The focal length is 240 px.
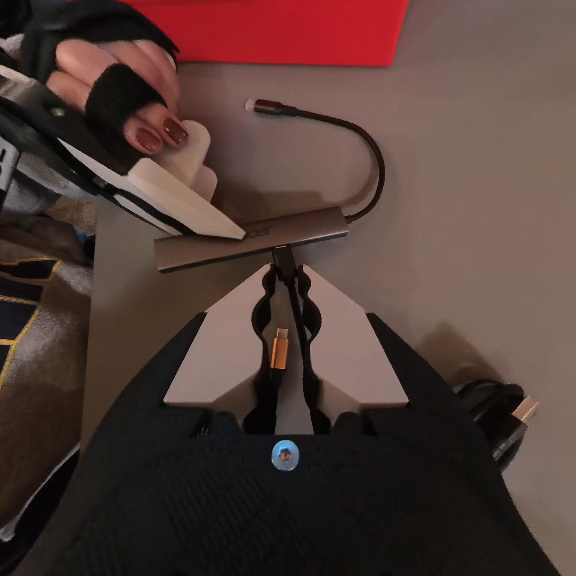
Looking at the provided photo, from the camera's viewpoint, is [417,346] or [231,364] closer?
[231,364]

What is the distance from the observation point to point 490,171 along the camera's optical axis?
16.6 cm

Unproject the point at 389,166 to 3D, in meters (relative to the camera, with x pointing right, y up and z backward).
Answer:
(0.077, 0.091, -0.183)

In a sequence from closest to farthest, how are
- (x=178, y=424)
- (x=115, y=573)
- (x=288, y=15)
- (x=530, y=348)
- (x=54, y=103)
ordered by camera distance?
(x=115, y=573) → (x=178, y=424) → (x=54, y=103) → (x=530, y=348) → (x=288, y=15)

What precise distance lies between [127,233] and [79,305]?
0.10 meters

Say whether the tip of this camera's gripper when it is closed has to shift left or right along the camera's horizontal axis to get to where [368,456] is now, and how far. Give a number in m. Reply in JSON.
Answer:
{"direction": "right", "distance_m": 0.017}

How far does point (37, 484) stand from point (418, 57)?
0.51 m

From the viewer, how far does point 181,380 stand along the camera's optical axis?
0.07 meters

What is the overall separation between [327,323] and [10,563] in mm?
506

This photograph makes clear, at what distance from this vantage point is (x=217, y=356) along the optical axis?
0.254ft

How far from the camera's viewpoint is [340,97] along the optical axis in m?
0.20

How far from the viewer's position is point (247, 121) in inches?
8.63

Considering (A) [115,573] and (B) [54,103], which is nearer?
(A) [115,573]

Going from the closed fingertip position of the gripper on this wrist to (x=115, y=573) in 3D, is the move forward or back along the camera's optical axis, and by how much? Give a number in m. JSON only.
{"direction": "back", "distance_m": 0.116}

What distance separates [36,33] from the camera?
123 mm

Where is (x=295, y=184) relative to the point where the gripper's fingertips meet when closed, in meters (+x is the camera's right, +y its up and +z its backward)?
(0.007, 0.071, -0.044)

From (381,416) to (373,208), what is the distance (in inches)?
6.12

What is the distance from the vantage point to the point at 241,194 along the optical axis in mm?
207

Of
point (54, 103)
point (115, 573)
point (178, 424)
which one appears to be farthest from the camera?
point (54, 103)

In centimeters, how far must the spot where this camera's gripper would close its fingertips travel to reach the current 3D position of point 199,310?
8.9

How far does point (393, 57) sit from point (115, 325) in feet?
1.04

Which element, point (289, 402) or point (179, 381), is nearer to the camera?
point (179, 381)

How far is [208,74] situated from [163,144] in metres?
0.16

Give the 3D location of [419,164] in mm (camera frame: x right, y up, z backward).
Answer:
(97, 91, -178)

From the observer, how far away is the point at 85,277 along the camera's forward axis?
27.4cm

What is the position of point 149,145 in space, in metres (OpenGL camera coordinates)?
(-0.074, 0.077, -0.130)

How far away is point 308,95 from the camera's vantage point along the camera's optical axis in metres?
0.21
